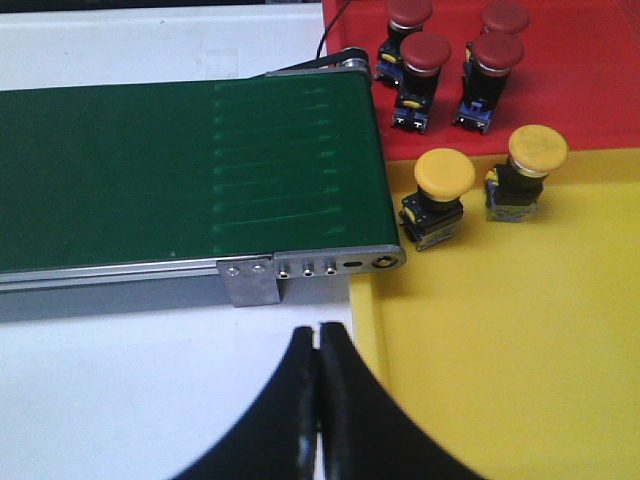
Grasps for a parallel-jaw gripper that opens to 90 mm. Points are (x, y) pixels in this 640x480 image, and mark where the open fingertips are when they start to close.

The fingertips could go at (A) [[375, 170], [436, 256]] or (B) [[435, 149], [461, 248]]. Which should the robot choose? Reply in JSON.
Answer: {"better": "B", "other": "slips"}

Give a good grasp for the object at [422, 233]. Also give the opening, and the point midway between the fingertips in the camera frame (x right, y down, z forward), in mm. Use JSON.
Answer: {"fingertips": [[394, 185], [480, 211]], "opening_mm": 59, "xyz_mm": [82, -21, 336]}

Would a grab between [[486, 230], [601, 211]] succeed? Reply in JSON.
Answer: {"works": false, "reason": "misses"}

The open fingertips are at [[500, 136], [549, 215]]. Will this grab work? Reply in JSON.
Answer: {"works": true}

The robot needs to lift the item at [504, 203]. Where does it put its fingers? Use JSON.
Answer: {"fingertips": [[483, 156], [564, 192]]}

